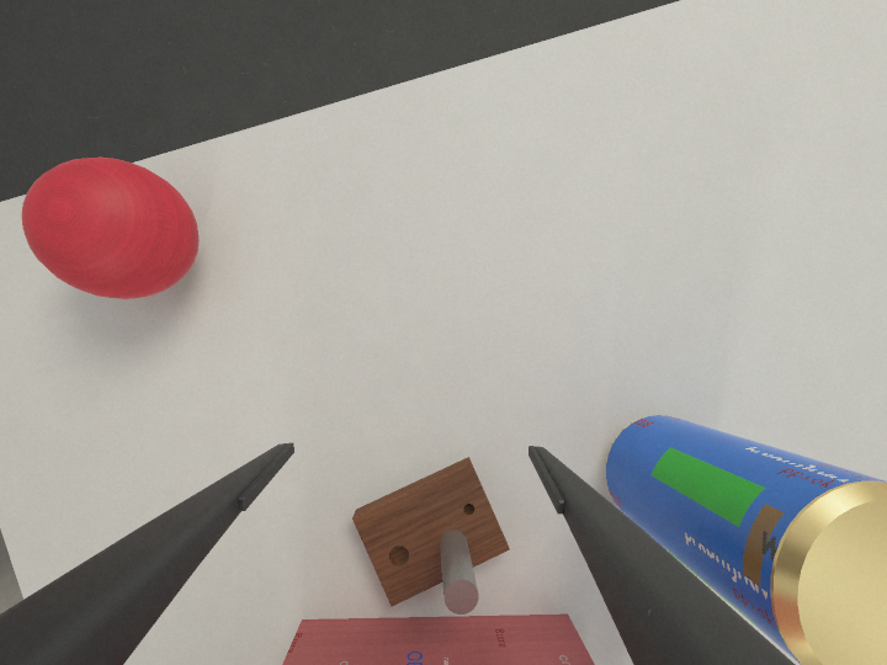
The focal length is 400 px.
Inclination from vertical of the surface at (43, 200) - 76 degrees
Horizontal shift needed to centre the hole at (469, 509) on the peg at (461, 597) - 2.1 centimetres
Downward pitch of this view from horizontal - 87 degrees
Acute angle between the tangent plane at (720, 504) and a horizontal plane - 90 degrees
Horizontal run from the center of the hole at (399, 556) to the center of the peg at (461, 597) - 3.1 centimetres
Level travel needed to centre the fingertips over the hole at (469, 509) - 6.1 centimetres
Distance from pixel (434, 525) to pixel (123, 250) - 20.2 centimetres
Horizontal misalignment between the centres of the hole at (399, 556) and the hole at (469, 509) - 4.6 centimetres
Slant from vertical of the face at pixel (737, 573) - 0 degrees
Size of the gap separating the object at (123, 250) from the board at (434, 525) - 15.5 centimetres
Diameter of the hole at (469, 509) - 0.6 centimetres
